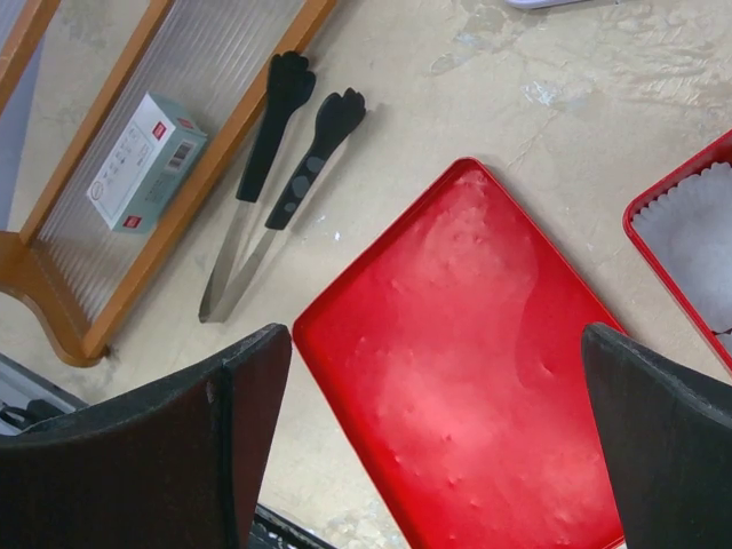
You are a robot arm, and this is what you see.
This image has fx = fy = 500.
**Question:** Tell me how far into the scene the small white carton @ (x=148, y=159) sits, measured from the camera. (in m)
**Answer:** 0.410 metres

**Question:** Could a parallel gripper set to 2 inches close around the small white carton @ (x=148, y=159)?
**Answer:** No

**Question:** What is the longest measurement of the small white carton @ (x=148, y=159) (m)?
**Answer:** 0.123 metres

